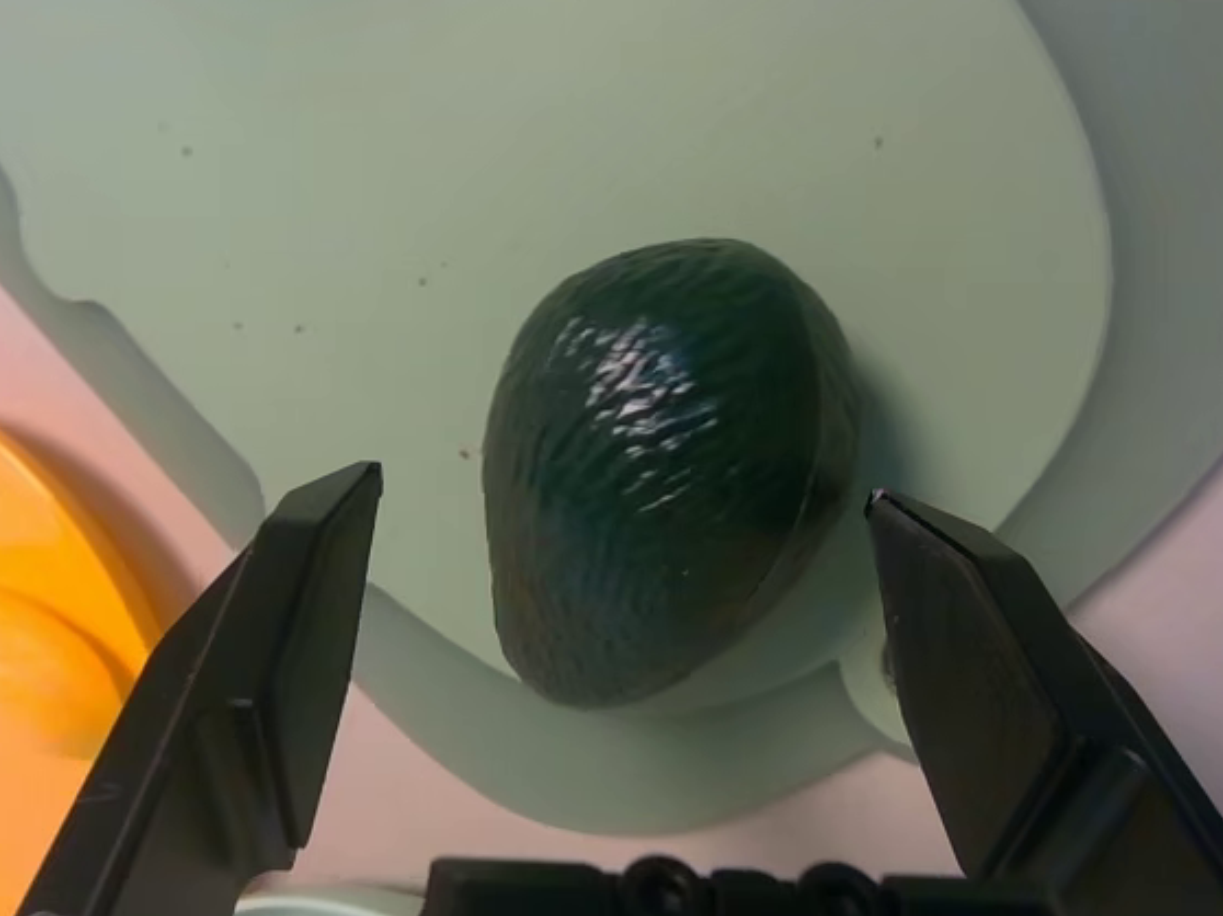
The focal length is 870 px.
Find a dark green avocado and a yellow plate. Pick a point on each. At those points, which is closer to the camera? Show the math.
Dark green avocado: pixel (669, 448), depth ≈ 11.2 cm
Yellow plate: pixel (3, 627), depth ≈ 24.3 cm
Comparison: 11.2 < 24.3
Closer: dark green avocado
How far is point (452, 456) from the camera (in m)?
0.194
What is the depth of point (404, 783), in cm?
21.8
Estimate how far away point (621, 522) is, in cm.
11.6
